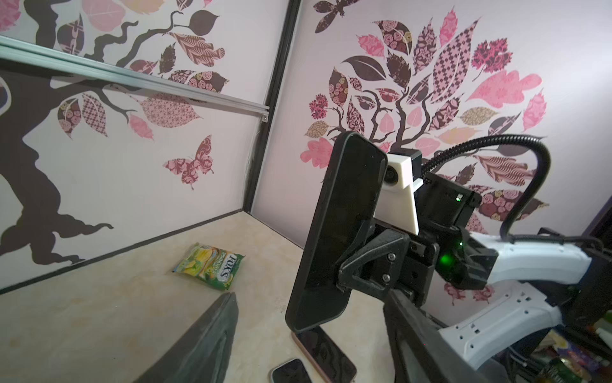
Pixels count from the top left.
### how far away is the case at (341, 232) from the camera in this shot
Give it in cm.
17.3

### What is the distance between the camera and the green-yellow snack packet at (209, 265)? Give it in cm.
57.8

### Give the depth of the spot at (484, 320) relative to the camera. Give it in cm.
39.3

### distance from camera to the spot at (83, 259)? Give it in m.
0.526

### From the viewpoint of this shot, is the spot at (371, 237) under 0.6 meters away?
Yep.

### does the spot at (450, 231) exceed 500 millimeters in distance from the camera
Nope.

